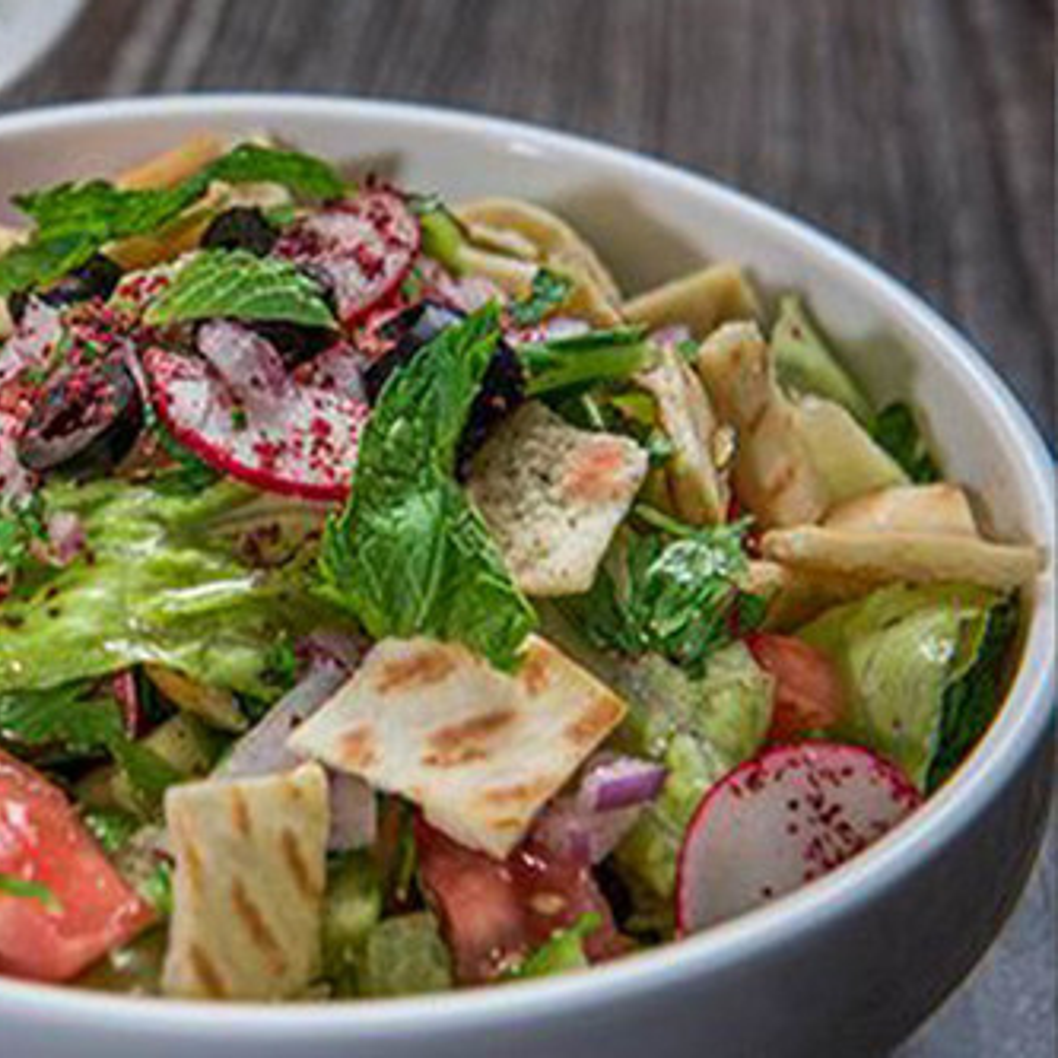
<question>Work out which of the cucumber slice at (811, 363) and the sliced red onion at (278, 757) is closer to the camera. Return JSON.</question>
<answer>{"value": "sliced red onion"}</answer>
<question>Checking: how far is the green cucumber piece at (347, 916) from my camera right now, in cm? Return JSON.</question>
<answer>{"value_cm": 50.7}</answer>
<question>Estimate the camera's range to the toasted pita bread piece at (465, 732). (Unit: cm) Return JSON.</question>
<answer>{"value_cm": 51.6}</answer>
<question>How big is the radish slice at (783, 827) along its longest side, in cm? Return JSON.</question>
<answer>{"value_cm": 3.4}</answer>
